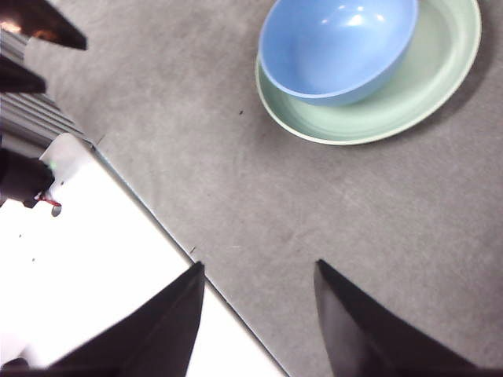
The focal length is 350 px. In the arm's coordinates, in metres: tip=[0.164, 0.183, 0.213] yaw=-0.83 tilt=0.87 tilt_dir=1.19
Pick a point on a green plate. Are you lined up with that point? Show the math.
Green plate: pixel (437, 63)
Spot straight below the gripper: (367, 309)
Error right in the picture ≈ 0.083 m
Error up in the picture ≈ 0.197 m
Picture right, in the arm's axes = (cos(yaw), sin(yaw)) = (cos(-0.83), sin(-0.83)) = (0.675, -0.738)
Picture up, in the arm's axes = (-sin(yaw), cos(yaw)) = (0.738, 0.675)
Move = error right × picture right + error up × picture up = 0.083 × (0.675, -0.738) + 0.197 × (0.738, 0.675) = (0.201, 0.072) m
Goal = tip + move = (0.164, 0.183) + (0.201, 0.072) = (0.365, 0.255) m
Distance to move = √(0.201² + 0.072²) = 0.214 m
Lined up (within 0.02 m)? 0.214 ≥ 0.02, so no
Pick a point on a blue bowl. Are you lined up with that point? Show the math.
Blue bowl: pixel (328, 53)
Spot straight below the gripper: (367, 309)
Error right in the picture ≈ -0.009 m
Error up in the picture ≈ 0.247 m
Picture right, in the arm's axes = (cos(yaw), sin(yaw)) = (cos(-0.83), sin(-0.83)) = (0.675, -0.738)
Picture up, in the arm's axes = (-sin(yaw), cos(yaw)) = (0.738, 0.675)
Move = error right × picture right + error up × picture up = -0.009 × (0.675, -0.738) + 0.247 × (0.738, 0.675) = (0.176, 0.173) m
Goal = tip + move = (0.164, 0.183) + (0.176, 0.173) = (0.340, 0.356) m
Distance to move = √(0.176² + 0.173²) = 0.247 m
Lined up (within 0.02 m)? 0.247 ≥ 0.02, so no
